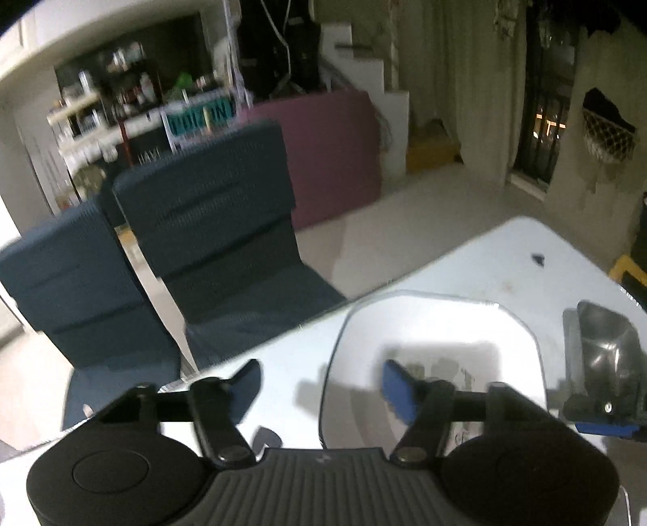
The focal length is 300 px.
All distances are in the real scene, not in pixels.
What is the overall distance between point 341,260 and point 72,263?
1.249 meters

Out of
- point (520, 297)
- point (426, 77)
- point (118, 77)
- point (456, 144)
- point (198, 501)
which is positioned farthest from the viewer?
point (456, 144)

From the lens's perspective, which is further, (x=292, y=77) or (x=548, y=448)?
(x=292, y=77)

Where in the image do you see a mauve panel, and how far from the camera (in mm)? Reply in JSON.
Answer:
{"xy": [332, 154], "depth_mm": 1565}

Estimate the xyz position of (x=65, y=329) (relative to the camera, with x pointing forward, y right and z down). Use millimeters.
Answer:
(570, -664, 85)

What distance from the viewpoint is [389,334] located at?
28.5cm

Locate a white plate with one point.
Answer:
(437, 336)

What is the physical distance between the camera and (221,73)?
1.273m

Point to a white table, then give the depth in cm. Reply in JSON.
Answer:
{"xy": [465, 259], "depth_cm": 36.8}

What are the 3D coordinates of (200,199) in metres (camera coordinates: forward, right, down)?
(0.591, -0.261, -0.210)

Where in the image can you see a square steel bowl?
(607, 344)

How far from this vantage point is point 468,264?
0.361m

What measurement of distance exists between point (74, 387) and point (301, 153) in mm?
1454

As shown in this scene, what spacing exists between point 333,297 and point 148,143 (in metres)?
1.361

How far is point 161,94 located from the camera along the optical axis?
1.262m

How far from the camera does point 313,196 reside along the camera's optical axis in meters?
1.664

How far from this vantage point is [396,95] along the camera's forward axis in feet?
5.631

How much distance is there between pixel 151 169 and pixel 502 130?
249.3cm

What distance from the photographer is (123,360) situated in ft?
2.224

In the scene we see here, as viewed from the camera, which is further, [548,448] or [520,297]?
[520,297]

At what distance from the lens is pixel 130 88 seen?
1.100 m
